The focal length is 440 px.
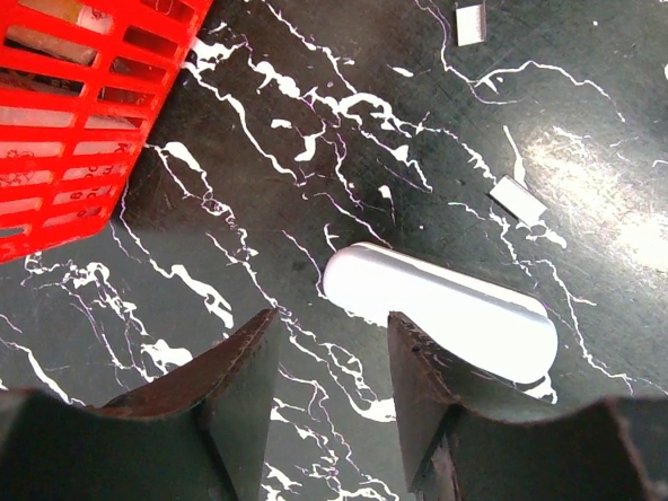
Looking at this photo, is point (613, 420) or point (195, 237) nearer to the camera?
point (613, 420)

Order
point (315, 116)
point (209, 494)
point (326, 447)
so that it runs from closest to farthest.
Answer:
point (209, 494) < point (315, 116) < point (326, 447)

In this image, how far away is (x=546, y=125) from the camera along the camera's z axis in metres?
0.205

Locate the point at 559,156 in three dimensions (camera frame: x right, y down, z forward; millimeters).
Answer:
(106, -44, 206)

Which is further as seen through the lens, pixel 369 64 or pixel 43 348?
pixel 43 348

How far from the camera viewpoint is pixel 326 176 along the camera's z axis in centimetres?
23.8

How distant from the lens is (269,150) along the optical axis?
0.245 metres

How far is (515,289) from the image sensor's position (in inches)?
8.62

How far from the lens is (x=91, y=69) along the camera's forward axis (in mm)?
185

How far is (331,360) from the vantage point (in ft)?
0.826

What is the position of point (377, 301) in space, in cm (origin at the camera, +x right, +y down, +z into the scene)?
(1.9, 2.3, 19.5)

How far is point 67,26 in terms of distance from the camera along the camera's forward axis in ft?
0.536

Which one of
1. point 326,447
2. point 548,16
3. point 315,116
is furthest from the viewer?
point 326,447

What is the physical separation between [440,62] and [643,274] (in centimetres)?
13.9

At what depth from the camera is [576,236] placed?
8.19 inches

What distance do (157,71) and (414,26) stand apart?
13.1 centimetres

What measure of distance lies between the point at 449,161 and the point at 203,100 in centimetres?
14.1

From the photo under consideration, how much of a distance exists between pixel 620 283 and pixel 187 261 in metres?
0.234

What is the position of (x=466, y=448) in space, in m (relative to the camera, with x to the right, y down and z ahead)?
(0.019, 0.029, 0.063)

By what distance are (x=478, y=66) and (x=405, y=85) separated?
0.035 m

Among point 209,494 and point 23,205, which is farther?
point 23,205

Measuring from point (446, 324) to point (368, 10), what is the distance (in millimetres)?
158

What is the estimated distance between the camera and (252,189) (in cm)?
25.1
